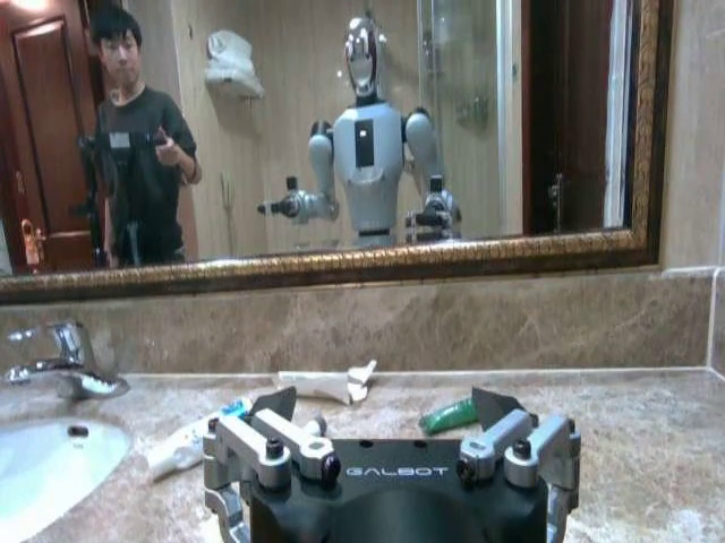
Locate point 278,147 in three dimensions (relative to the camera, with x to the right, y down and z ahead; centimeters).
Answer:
(-63.4, -72.3, 271.8)

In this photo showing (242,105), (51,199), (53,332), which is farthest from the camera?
(242,105)

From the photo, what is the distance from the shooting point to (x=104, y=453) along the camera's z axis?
0.594m

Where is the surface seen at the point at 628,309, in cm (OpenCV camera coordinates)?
(43.3, 3.8, 59.9)

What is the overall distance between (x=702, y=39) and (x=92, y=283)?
1110 mm

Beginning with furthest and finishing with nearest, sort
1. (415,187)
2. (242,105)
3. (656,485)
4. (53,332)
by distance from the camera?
1. (242,105)
2. (415,187)
3. (53,332)
4. (656,485)

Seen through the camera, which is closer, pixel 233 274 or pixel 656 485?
pixel 656 485

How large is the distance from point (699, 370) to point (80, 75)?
2509 mm

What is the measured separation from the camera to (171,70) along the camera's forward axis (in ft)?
6.387

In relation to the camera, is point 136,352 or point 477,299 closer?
point 477,299

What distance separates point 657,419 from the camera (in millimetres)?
491

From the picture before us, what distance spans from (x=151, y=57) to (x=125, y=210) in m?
0.819

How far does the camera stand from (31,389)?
2.534ft

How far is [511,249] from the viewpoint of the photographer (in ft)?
1.989

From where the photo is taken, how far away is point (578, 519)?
0.367m

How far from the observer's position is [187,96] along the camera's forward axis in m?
2.027

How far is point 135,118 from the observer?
148.5 centimetres

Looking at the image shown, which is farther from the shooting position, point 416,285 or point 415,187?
point 415,187

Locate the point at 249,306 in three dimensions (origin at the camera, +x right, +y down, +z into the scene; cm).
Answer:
(-22.2, 4.0, 71.8)

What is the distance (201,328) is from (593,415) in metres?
0.692

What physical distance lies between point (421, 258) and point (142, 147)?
1365mm

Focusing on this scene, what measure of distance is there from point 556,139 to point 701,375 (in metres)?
1.041

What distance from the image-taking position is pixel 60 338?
0.680 m
